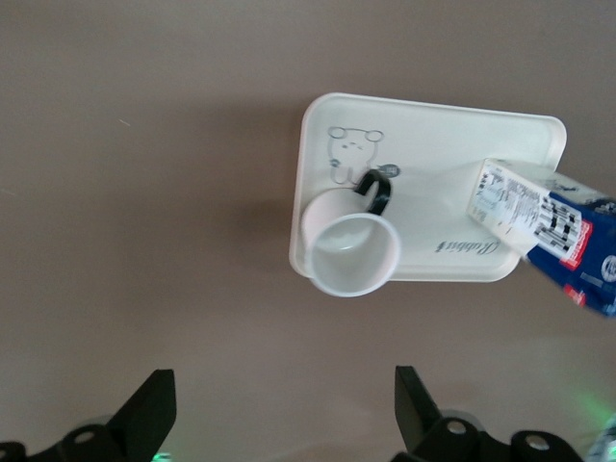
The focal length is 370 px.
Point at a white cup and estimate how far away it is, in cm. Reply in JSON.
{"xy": [353, 249], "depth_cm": 46.3}
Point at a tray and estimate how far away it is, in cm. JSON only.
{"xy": [430, 148], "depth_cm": 41.7}
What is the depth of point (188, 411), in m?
0.556
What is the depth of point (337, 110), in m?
0.386
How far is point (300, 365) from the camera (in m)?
0.542
